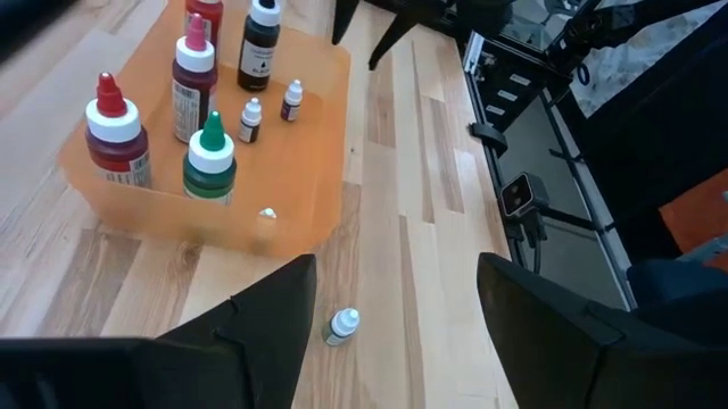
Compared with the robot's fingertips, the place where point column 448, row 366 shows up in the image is lower.
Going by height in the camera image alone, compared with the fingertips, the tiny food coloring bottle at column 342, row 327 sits lower.
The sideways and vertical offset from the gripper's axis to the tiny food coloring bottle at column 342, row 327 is 1 in to the left and 5 in down.
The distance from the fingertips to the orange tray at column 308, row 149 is 12 in.
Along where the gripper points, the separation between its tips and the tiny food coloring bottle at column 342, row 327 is 5 in.
